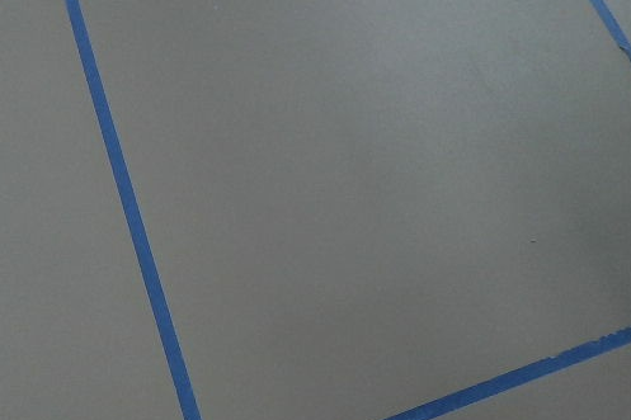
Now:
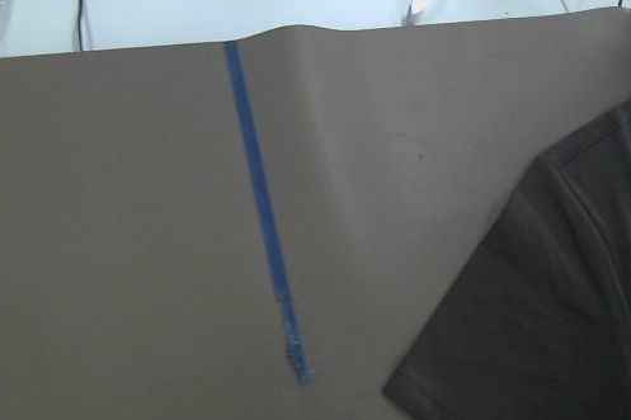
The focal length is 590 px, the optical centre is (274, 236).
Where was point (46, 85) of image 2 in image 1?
out of view
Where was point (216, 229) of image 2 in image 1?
[555, 7]
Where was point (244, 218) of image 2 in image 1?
out of view
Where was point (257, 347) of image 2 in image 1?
[616, 87]
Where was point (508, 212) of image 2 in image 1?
out of view
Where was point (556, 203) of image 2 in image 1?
out of view
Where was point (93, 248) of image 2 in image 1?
[469, 34]
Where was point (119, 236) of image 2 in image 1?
[485, 23]
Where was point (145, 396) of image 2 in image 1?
[546, 130]
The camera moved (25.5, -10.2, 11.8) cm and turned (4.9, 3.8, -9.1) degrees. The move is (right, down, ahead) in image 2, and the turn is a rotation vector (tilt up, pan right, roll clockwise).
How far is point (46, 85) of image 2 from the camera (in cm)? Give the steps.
In image 1: out of view, so can't triangulate
Depth ≈ 40.6 cm
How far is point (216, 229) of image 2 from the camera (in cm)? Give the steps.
In image 1: (555, 7)
Lens distortion: small
Without the rotation = (555, 7) rotated by (-4.9, -3.8, 9.1) degrees = (529, 110)
Disparity in x = 529 - 216 = 313 px
Pixels from centre = 529 - 274 = 255 px
Depth = (focal length · move right - pixels from centre · move ahead) / disparity = (590 · 25.5 - 255 · 11.8) / 313 = (15045 - 3009) / 313 = 12036 / 313 = 38.5 cm
